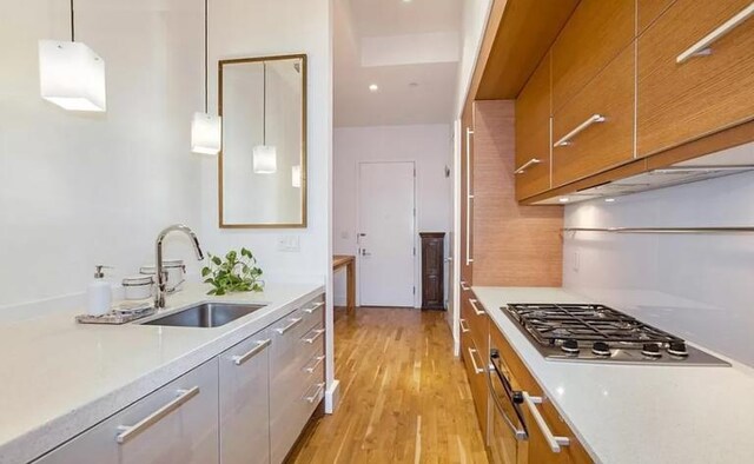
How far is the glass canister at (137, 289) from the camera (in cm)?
169.2
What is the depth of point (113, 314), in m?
1.386
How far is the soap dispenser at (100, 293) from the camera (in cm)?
137.4
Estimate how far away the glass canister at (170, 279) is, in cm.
188.9
